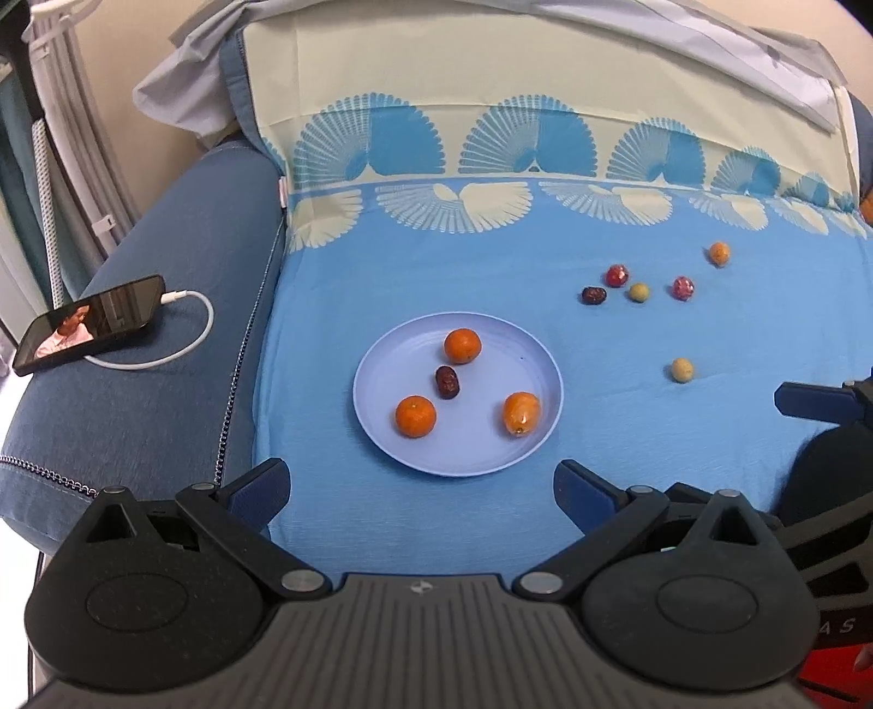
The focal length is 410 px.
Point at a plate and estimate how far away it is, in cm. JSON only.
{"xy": [527, 448], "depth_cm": 34.0}
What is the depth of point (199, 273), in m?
0.362
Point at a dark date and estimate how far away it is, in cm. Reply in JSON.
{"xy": [448, 382], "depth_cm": 38.9}
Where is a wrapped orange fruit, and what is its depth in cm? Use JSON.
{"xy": [520, 414], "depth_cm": 34.6}
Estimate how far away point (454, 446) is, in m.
0.358
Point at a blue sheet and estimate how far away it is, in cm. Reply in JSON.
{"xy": [436, 272], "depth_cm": 54.5}
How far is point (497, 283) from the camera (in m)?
0.522
